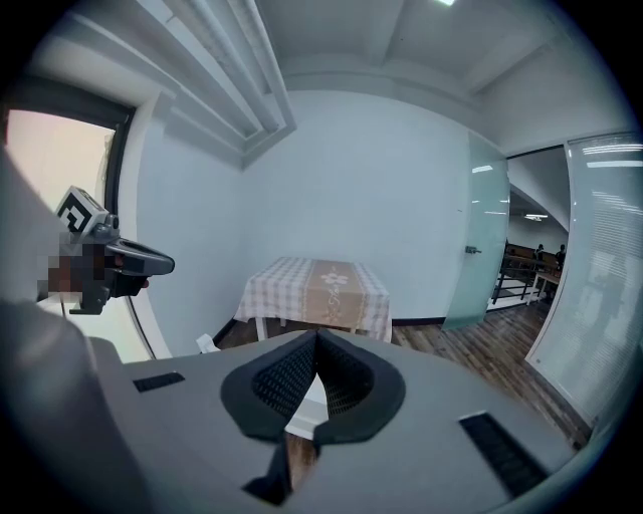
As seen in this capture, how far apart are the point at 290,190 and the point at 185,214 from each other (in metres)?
0.880

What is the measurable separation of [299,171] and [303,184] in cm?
13.1

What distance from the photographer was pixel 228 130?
970mm

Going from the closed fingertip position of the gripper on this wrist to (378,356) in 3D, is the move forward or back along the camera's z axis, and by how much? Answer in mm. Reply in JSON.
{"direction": "back", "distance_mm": 40}

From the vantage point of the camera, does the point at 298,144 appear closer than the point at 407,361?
No

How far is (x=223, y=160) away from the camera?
1.020m

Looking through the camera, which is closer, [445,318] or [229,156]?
[229,156]

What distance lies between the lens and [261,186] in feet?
4.352

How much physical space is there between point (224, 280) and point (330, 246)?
1015 millimetres

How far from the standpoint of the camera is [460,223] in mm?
1291

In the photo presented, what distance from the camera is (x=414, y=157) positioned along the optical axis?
1193 mm

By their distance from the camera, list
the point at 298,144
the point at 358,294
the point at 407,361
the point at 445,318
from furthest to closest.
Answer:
the point at 445,318 → the point at 298,144 → the point at 358,294 → the point at 407,361

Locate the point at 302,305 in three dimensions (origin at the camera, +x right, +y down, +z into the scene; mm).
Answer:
(-101, 280, 809)

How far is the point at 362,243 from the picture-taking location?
138.8 cm

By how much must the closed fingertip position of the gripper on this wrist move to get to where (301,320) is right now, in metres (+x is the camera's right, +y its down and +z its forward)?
(-0.104, 0.327, 0.725)

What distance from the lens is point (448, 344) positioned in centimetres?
119.1

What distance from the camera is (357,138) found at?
1.187 meters

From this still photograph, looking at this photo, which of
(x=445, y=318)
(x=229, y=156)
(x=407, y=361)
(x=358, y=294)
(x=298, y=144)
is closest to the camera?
(x=407, y=361)

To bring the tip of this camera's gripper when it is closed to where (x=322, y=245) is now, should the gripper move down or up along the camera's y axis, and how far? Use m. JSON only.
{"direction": "up", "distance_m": 0.142}

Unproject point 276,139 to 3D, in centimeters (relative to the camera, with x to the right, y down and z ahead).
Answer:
(-42.4, -110.9, 121.4)

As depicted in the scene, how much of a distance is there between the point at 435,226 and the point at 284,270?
1.498m

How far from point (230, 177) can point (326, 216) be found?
945 millimetres

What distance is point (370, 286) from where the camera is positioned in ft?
2.817

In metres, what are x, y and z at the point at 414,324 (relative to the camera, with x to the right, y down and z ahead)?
(1.117, 0.838, 1.562)

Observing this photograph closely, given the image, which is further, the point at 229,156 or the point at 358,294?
the point at 229,156

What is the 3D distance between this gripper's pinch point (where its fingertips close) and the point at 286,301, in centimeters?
75.9

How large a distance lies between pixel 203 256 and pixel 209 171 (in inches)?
25.33
